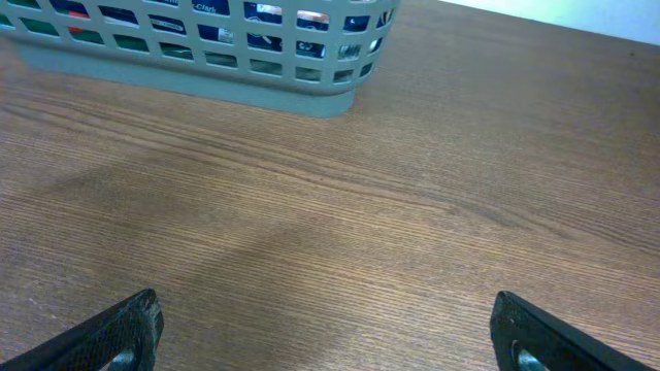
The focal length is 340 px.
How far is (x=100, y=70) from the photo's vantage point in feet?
0.999

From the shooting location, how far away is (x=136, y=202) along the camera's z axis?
23.9 centimetres

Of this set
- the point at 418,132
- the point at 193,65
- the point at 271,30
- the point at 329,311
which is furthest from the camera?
the point at 418,132

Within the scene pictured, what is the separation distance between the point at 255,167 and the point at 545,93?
13.91 inches

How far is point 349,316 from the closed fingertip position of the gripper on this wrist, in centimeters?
12.3

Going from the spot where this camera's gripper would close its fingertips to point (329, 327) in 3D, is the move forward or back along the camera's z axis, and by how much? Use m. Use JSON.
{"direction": "forward", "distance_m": 0.107}

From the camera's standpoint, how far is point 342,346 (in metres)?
0.196

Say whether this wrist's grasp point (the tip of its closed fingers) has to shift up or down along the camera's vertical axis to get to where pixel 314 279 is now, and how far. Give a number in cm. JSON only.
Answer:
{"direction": "down", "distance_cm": 2.8}

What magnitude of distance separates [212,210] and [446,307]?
0.173 meters

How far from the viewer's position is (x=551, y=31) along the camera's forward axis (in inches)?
20.04

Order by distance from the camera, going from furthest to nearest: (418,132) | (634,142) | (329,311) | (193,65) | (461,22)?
(461,22) → (634,142) → (418,132) → (193,65) → (329,311)

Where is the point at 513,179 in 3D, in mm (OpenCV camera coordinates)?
(167, -4, 298)

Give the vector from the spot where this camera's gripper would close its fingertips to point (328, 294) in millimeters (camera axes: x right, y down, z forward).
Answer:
(1, 36, 120)

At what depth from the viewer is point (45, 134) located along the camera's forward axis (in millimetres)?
267

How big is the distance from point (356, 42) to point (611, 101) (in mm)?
358

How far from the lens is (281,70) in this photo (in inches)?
10.68

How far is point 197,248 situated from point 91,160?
0.119 meters

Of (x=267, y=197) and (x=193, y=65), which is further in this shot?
(x=193, y=65)

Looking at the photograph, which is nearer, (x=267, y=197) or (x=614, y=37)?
(x=267, y=197)

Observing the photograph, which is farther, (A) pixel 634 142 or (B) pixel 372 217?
(A) pixel 634 142

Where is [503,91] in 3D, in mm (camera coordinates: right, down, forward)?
(206, -108, 387)

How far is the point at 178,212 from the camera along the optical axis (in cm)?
23.8

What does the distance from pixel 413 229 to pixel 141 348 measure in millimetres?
202

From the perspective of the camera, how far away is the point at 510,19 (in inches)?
20.40

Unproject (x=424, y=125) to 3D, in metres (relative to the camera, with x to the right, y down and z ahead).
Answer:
(0.096, -0.058, 0.331)

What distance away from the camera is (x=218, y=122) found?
29.9 centimetres

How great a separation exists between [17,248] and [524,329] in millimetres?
274
